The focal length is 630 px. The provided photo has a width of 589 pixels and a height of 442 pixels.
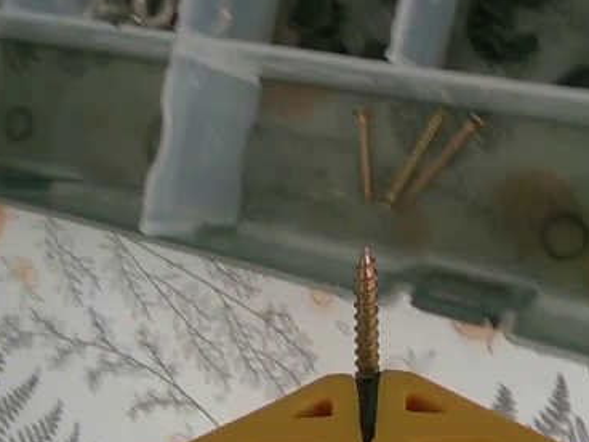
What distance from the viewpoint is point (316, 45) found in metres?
0.228

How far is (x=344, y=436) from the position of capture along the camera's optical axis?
74 millimetres

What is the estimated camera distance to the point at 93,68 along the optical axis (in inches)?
11.04

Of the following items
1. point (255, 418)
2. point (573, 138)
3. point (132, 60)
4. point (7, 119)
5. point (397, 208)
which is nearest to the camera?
point (255, 418)

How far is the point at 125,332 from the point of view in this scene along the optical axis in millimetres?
277

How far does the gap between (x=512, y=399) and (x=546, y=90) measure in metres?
0.110

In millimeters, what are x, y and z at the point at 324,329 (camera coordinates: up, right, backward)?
(-40, 12, -238)

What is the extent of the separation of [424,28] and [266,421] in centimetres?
13.8

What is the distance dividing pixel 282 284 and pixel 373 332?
0.157 metres

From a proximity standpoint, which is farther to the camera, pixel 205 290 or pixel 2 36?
pixel 2 36

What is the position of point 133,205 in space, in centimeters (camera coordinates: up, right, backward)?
(0.7, -6.5, -26.8)

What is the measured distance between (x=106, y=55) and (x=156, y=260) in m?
0.091

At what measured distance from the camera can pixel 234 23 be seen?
0.216 meters

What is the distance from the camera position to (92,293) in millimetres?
284

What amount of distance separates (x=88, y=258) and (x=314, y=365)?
0.369 feet

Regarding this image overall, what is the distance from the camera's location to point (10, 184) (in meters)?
0.251

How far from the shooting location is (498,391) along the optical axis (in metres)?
0.211

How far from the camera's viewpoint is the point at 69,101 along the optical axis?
287 mm

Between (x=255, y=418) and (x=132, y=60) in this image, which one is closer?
(x=255, y=418)

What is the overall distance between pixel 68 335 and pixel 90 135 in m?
0.088

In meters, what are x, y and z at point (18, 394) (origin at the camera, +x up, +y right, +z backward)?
(-0.077, -0.122, -0.302)

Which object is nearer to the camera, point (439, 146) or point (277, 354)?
point (439, 146)

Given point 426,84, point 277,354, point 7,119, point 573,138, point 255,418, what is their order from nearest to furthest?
point 255,418
point 426,84
point 573,138
point 277,354
point 7,119
